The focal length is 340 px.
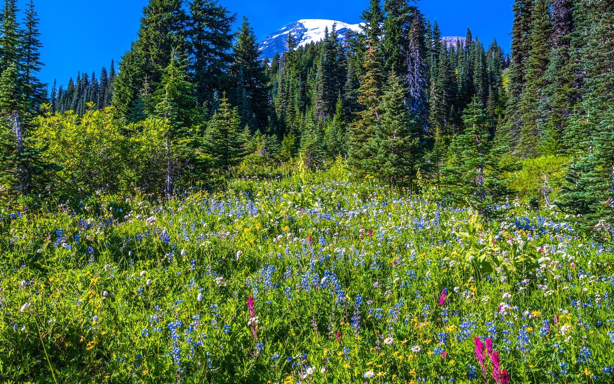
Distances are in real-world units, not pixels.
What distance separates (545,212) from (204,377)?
373 inches

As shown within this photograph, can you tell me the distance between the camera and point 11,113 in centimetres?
1105

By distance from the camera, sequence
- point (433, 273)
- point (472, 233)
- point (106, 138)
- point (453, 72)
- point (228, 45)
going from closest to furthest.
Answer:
1. point (433, 273)
2. point (472, 233)
3. point (106, 138)
4. point (228, 45)
5. point (453, 72)

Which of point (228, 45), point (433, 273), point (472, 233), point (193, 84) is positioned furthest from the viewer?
point (228, 45)

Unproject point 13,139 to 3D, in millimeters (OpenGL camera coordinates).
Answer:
(-8588, 1551, -9860)

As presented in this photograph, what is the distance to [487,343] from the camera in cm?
244

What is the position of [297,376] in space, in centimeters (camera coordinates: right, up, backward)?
(-8, -159, -293)

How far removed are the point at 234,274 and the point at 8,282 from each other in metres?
2.82

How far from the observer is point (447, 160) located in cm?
1017

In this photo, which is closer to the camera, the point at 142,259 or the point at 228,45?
the point at 142,259

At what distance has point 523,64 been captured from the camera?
45.1 meters

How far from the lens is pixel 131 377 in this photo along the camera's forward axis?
2.89m

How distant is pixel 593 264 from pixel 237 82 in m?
39.0

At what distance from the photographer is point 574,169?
766 centimetres

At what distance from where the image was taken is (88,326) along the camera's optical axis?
3553 millimetres

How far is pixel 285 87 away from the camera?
79.2m

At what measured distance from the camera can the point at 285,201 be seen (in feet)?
30.1

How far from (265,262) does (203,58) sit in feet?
121

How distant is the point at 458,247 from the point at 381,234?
1.30m

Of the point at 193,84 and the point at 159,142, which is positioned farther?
the point at 193,84

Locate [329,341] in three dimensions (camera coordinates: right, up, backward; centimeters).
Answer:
(23, -150, -340)

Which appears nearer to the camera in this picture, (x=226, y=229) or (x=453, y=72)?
(x=226, y=229)

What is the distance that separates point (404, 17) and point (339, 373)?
31850mm
